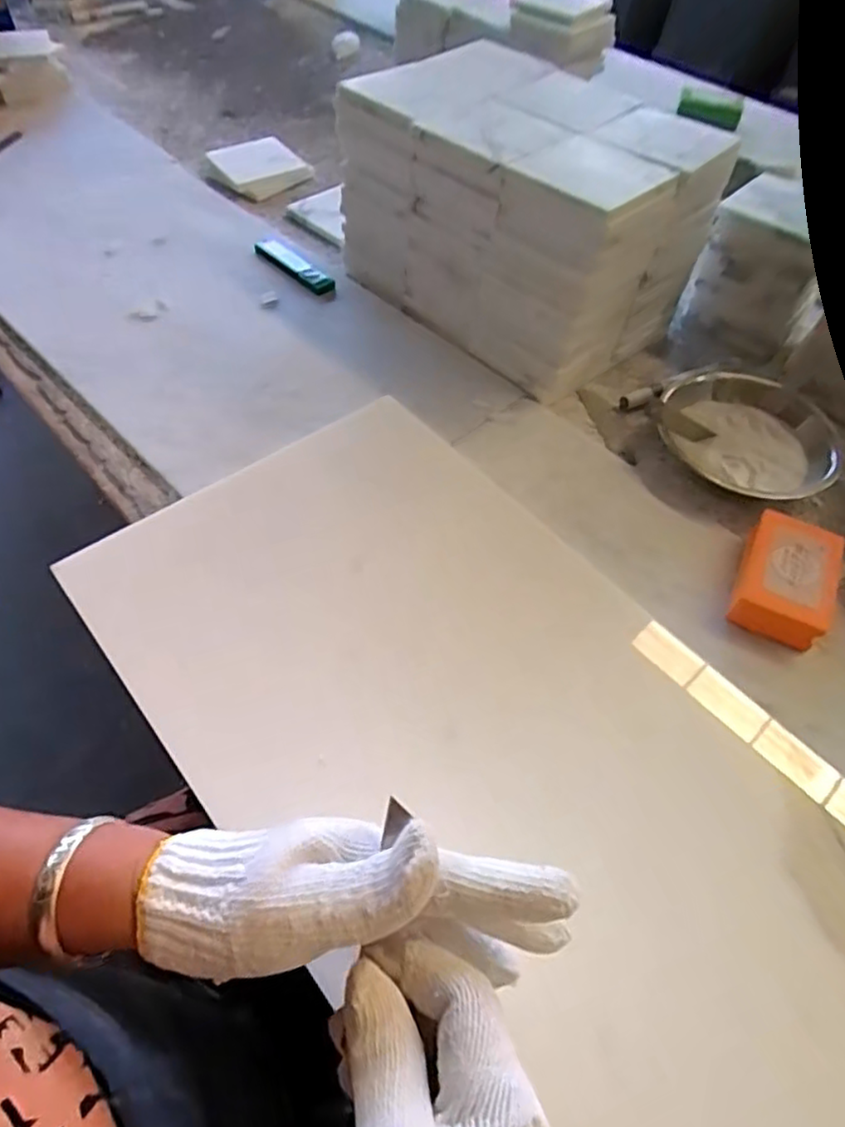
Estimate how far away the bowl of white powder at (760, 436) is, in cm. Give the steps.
Endpoints: (656, 423), (841, 470)
Real span ≈ 16.1 cm
Apparent span = √((841 - 656)² + (470 - 423)²) = 191 px
Focal length ≈ 660 px
Distance = focal length × real span / apparent span = 660 × 16.1 / 191 = 55.6 cm
